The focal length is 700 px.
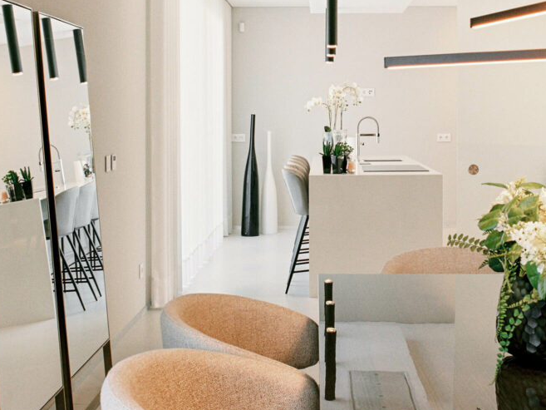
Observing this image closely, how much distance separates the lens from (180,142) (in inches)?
216

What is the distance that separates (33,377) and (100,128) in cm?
151

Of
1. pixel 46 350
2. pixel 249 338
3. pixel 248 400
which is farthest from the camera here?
pixel 46 350

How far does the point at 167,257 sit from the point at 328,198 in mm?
1216

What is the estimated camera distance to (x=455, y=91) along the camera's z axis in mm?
8253

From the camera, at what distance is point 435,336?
5.98ft

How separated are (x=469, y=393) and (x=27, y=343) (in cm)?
185

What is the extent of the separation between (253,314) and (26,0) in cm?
160

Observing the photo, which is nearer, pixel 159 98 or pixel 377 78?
pixel 159 98

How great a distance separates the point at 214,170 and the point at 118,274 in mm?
3415

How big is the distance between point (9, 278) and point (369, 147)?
6.38m

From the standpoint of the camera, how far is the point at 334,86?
566cm

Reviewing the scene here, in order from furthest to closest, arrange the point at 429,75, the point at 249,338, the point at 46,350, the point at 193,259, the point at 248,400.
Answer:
the point at 429,75 > the point at 193,259 > the point at 46,350 > the point at 249,338 > the point at 248,400

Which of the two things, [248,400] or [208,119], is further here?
[208,119]

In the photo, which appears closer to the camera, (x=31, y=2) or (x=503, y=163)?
(x=31, y=2)

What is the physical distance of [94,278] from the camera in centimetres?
344

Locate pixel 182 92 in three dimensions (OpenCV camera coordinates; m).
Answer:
(-0.73, -0.92, 5.76)

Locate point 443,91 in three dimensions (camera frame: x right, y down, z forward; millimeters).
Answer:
(2040, -1353, 8263)

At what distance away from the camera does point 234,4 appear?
27.0 ft

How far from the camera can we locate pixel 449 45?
8.29m

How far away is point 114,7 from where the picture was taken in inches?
162

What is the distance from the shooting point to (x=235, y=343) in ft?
7.55

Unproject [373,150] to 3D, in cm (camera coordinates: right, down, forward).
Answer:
(122, -65, 845)
